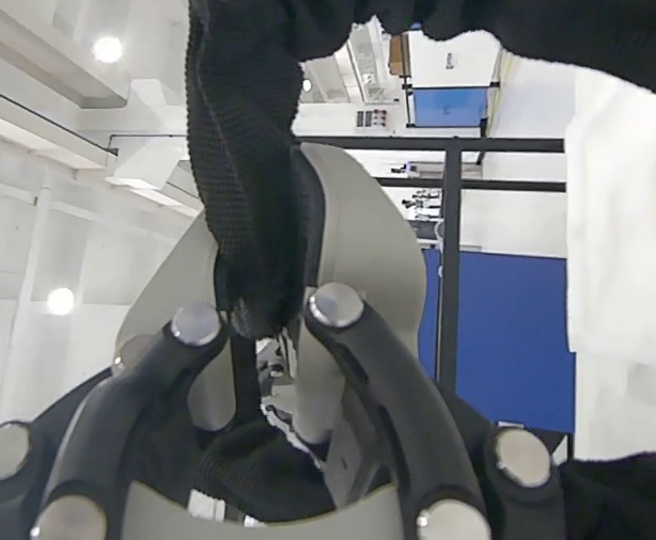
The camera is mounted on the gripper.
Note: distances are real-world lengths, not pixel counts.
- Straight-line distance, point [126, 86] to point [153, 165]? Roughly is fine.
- Around 0.8 meters.
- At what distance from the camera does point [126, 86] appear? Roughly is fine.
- Approximately 4.6 meters.
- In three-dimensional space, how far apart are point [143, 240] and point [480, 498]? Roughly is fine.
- approx 6.1 meters
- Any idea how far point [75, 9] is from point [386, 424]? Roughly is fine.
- About 4.9 meters apart.
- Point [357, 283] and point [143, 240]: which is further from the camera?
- Point [143, 240] is further away.
